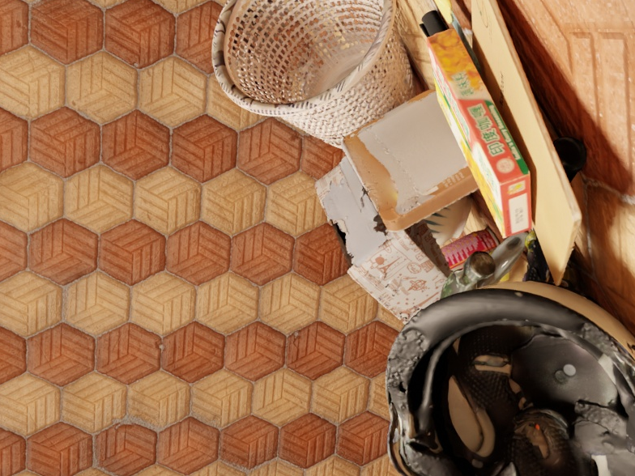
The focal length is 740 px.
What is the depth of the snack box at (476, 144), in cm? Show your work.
Opposite edges: (431, 34), (528, 229)
Physical size ≈ 17.1 cm
Apparent size = √((528 − 431)² + (229 − 34)²) = 218 px
Distance = focal length × physical size ÷ apparent size = 740 × 17.1 ÷ 218 = 58.0 cm
